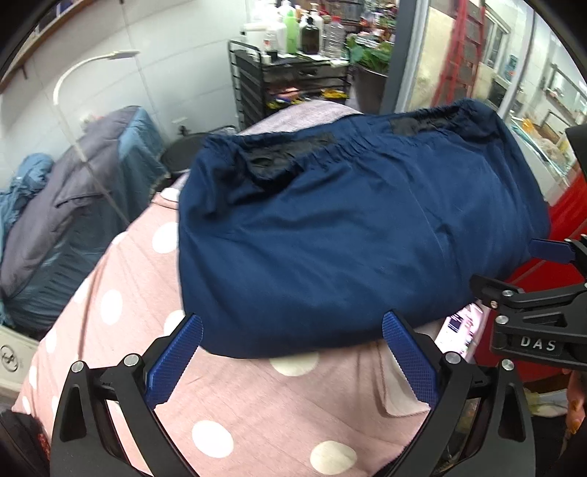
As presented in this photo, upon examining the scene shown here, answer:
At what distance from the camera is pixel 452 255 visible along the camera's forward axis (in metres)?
0.20

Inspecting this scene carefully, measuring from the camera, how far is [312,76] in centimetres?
83.7

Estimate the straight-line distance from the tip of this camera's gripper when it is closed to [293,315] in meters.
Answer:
0.08

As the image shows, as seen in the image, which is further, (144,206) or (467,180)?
(144,206)

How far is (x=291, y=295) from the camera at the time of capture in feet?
0.68

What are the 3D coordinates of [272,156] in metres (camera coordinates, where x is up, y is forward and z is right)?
(0.128, 0.309, -0.029)

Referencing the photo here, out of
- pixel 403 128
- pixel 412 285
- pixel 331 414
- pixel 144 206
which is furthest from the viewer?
pixel 144 206

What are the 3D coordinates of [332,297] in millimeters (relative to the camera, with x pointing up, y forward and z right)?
(-50, 206, 38)

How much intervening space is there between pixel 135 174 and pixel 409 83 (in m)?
3.17

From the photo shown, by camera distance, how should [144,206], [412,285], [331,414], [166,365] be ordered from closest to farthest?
[166,365] → [412,285] → [331,414] → [144,206]

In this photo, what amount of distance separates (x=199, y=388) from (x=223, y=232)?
260 millimetres

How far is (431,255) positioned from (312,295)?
13.5cm

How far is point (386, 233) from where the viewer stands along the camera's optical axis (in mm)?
222

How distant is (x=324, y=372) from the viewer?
0.967ft

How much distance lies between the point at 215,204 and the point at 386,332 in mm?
207

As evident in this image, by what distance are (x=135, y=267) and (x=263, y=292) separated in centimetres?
37.0

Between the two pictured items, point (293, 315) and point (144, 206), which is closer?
point (293, 315)

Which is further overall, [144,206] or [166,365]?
[144,206]

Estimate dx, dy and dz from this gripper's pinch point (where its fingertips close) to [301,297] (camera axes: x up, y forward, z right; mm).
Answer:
(-15, 77, 9)

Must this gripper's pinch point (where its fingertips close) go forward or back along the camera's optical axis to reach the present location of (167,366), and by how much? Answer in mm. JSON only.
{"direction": "back", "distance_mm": 62}

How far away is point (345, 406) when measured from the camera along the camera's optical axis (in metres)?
0.27

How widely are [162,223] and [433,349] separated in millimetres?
525

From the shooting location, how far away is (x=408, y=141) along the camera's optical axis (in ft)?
0.98

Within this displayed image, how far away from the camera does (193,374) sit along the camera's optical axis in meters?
0.30

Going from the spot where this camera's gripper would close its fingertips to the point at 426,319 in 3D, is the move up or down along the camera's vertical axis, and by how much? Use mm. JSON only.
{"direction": "down", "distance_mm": 50}

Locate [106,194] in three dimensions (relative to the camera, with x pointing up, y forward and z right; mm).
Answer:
(164, 532, -609)

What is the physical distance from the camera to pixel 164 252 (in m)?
0.41
